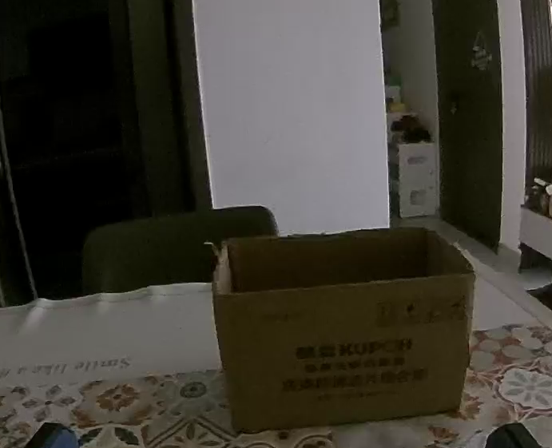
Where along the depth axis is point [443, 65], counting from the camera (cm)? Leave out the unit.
339
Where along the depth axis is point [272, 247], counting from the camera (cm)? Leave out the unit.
54
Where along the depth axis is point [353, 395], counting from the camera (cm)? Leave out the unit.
43
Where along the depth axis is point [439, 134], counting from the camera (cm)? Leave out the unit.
358
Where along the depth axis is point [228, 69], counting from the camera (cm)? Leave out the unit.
148
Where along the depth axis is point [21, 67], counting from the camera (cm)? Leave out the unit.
152
